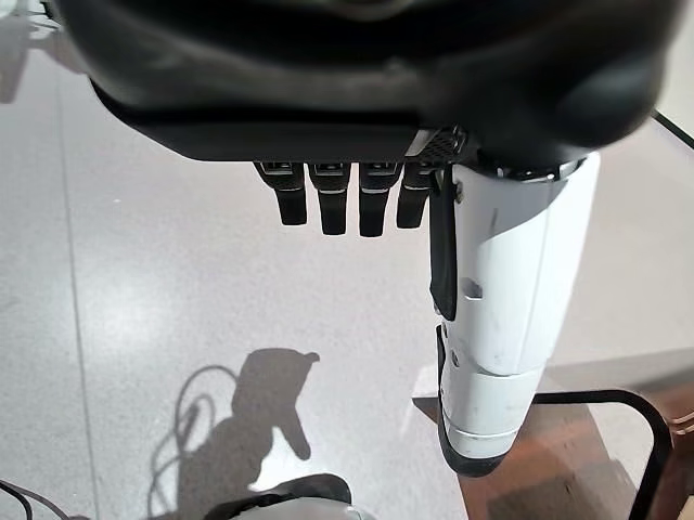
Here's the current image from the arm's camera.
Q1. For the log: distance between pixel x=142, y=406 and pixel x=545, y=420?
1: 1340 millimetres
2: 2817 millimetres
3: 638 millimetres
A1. 3

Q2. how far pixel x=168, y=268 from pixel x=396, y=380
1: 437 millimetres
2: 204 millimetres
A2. 1

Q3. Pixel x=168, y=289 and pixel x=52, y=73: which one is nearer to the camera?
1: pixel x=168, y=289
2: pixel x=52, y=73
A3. 1

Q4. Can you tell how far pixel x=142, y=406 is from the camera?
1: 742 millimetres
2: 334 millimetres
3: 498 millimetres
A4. 3

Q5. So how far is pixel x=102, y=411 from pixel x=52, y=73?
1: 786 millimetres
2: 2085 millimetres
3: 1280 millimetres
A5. 1

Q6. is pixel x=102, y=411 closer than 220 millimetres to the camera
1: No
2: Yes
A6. 1

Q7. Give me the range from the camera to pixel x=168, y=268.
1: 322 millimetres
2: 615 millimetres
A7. 2

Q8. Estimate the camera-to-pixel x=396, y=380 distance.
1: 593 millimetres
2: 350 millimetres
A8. 1

